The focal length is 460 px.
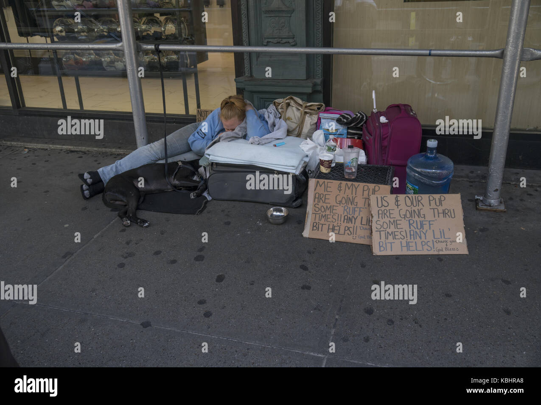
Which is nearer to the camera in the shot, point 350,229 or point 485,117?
point 350,229

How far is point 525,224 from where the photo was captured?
3633mm

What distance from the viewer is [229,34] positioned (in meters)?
5.20

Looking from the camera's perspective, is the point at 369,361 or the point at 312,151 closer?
the point at 369,361

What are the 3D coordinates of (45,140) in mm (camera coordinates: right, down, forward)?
(-2952, -810, 6026)

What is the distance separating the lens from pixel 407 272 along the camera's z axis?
3124 millimetres

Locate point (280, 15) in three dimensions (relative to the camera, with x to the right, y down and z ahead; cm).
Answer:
(10, -183, 451)

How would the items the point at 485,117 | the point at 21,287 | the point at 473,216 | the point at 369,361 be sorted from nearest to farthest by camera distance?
the point at 369,361, the point at 21,287, the point at 473,216, the point at 485,117

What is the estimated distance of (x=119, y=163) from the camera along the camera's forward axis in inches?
177

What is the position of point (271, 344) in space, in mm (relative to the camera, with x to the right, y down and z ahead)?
(5, 786, 2547)

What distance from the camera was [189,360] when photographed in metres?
2.45

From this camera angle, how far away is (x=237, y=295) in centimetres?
297

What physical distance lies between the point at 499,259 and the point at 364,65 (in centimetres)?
251

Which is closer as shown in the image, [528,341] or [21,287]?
[528,341]

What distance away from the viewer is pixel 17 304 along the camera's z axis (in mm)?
2946

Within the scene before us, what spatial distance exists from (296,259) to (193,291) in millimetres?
780

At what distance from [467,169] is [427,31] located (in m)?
1.43

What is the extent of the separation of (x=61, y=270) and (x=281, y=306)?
5.35 feet

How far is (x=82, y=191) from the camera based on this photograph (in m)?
4.36

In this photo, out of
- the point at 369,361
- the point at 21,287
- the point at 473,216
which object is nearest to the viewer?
the point at 369,361

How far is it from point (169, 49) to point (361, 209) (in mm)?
2132

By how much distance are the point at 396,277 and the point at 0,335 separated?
2321 millimetres

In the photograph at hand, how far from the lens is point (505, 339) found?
250cm
